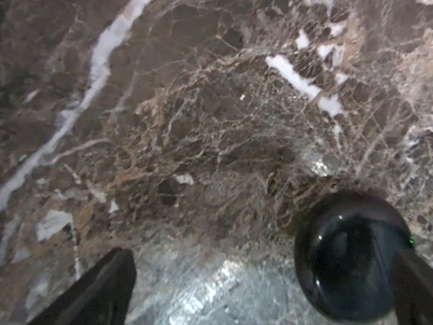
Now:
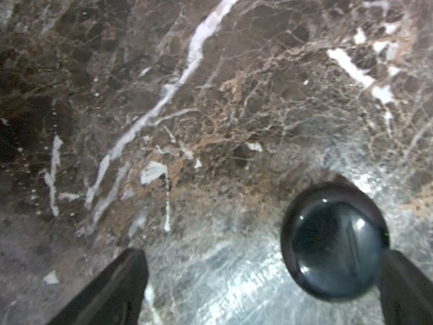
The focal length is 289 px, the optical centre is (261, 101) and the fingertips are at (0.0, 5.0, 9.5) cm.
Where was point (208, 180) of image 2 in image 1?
[128, 226]
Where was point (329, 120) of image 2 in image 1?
[272, 140]
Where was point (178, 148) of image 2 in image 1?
[86, 190]
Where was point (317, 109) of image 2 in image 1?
[257, 129]
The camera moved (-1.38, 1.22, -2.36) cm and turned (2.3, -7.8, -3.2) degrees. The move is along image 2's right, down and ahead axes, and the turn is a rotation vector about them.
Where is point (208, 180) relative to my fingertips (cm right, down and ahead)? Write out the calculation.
In image 1: (128, 226)
Lens distortion: small
Corrected for the turn = (128, 226) rotated by (-2.3, 7.8, 3.2) degrees = (165, 227)
Disparity in y = 227 - 180 = 47 px
Pixels from centre = 227 - 101 = 126 px
Depth = (focal length · move down - pixels from centre · move ahead) / disparity = (289 · 1.22 - 126 · (-2.36)) / 47 = (352.58 - (-297.36)) / 47 = 649.94 / 47 = 13.8 cm
Right of the camera ≈ -2.5 cm
Down from the camera ≈ 3.6 cm
Offset = (right, down, depth) - fingertips = (-2.5, 3.6, 13.8) - (0.0, 5.0, 9.5) = (-2.5, -1.4, 4.3) cm
Would the fingertips close on that exact spot? no
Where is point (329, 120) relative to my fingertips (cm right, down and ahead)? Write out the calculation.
In image 1: (272, 140)
Lens distortion: small
Corrected for the turn = (272, 140) rotated by (-2.3, 7.8, 3.2) degrees = (309, 154)
Disparity in y = 154 - 120 = 34 px
Pixels from centre = 154 - 101 = 53 px
Depth = (focal length · move down - pixels from centre · move ahead) / disparity = (289 · 1.22 - 53 · (-2.36)) / 34 = (352.58 - (-125.08)) / 34 = 477.66 / 34 = 14.0 cm
Right of the camera = (x - centre x) · depth / focal length = (329 - 261) · 14.0 / 289 = 3.3 cm
Down from the camera = (y - centre y) · depth / focal length = (120 - 101) · 14.0 / 289 = 0.9 cm
Offset = (right, down, depth) - fingertips = (3.3, 0.9, 14.0) - (0.0, 5.0, 9.5) = (3.3, -4.1, 4.5) cm
Would the fingertips close on that exact spot? no
